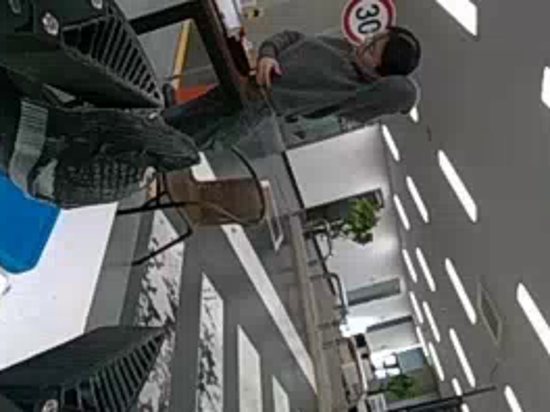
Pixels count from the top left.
Query: camera to the point at x=23, y=138 distance pls
(in feet)
Result: I'd say 0.5 feet.
Query: Along the optical axis, what's the offset from the point at x=63, y=298 to the point at x=488, y=388? (in feet)
Result: By about 19.3 feet.
Query: So how far away from us is the point at x=290, y=5 in this picture? (in feet)
Result: 21.2 feet or so.
Query: Estimate how far from the lens the point at x=405, y=250 is. (in feet)
Result: Roughly 28.1 feet.
Query: distance from camera to the point at x=180, y=367? (in feet)
Result: Estimated at 8.7 feet.
